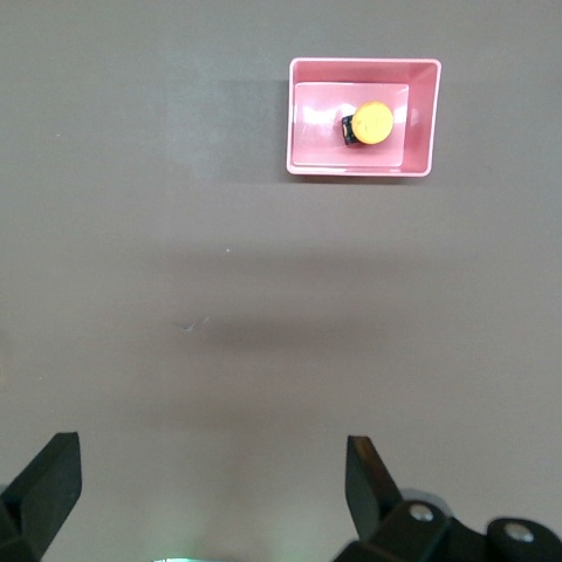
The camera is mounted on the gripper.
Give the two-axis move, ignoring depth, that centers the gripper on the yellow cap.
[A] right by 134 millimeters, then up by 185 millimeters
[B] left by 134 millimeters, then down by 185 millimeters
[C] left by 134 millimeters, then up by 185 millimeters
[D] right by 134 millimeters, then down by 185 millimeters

A

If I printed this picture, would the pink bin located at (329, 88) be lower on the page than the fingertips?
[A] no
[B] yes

A

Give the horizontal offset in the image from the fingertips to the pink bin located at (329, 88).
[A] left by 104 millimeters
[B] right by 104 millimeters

B

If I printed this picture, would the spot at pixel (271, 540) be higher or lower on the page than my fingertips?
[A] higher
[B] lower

B

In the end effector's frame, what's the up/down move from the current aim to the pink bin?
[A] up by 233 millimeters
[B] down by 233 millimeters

A

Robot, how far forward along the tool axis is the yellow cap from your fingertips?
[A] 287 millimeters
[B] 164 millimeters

A

